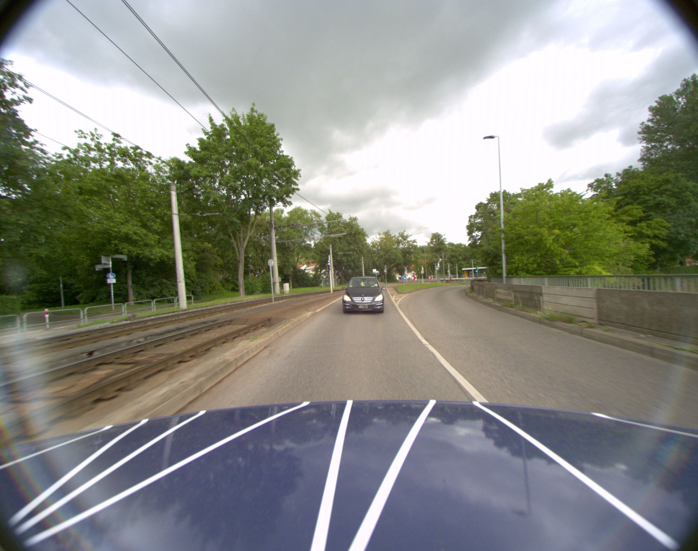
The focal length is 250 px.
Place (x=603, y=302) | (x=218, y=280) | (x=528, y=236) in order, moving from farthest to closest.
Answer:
(x=218, y=280)
(x=528, y=236)
(x=603, y=302)

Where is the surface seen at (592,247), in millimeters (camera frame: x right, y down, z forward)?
(13939, -1744, 14099)

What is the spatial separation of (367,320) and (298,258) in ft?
120

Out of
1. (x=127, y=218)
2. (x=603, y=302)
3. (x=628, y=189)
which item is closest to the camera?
(x=603, y=302)

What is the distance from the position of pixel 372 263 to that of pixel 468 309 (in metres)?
47.9

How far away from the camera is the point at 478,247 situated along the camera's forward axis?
27.3 m

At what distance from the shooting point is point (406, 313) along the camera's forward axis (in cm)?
1183

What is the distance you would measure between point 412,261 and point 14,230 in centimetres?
6709

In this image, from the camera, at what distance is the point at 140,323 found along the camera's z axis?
1128 cm

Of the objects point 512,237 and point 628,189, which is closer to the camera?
point 512,237

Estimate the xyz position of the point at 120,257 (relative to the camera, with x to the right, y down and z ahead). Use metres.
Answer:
(-17.28, -1.60, 18.46)

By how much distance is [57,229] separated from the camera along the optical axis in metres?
11.6

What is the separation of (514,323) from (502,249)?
10.3 metres

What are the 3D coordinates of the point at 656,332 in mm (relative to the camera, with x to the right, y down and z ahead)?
(5738, 1026, 4600)

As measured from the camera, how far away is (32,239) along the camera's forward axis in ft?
37.0

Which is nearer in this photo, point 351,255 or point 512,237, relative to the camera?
point 512,237

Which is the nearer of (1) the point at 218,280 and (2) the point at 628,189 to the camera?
(1) the point at 218,280

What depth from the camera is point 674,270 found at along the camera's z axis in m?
40.9

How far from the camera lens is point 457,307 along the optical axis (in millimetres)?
13820

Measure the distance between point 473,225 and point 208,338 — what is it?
27.0m

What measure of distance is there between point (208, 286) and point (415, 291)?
23725 millimetres

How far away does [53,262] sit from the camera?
16.7m

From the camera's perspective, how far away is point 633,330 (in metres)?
5.00
